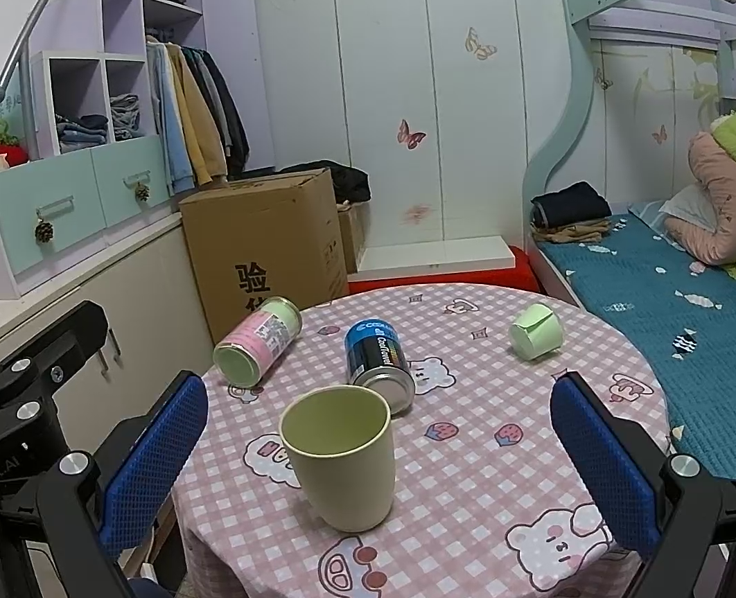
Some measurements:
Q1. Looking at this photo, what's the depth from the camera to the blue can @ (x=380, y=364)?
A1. Around 42.5 cm

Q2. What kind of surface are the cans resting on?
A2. A pink and white checked tablecloth

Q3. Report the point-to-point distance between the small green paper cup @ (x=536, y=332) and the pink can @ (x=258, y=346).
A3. Around 33.0 cm

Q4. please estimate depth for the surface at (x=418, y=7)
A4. Around 152.3 cm

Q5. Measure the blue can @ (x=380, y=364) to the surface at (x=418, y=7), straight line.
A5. Around 172.2 cm

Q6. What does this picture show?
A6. It shows a bedroom seen from a gripper's camera, with an upright pale green cup, two cans lying on their sides and a small green cup on a table, and a bed, hanging clothes and a cardboard box behind.

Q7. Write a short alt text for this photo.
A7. A robot gripper with blue pads reaches toward a cup, two cans and a small green cup on a round table in a bedroom.

